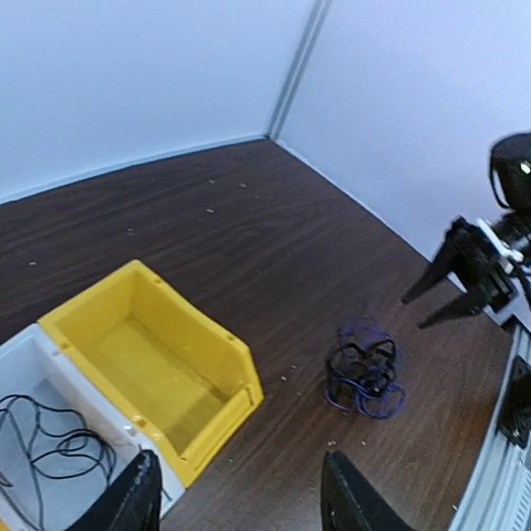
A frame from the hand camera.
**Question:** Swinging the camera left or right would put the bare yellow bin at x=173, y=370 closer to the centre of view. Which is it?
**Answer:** Left.

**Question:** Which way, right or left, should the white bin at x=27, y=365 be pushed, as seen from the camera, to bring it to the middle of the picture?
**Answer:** Right.

